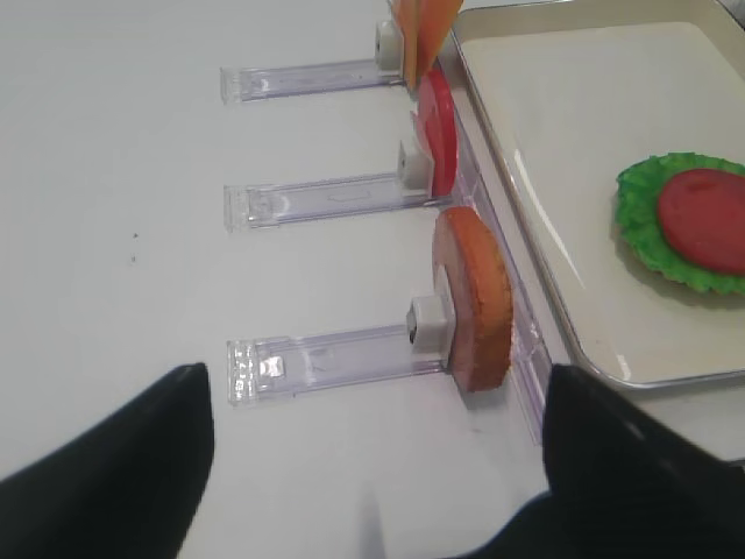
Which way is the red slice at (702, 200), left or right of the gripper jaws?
right
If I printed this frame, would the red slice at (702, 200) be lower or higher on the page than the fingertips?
higher
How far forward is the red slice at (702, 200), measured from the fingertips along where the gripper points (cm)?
25.5
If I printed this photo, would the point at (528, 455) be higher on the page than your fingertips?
no
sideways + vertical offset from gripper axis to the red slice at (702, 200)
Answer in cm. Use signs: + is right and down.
21.5, 3.4
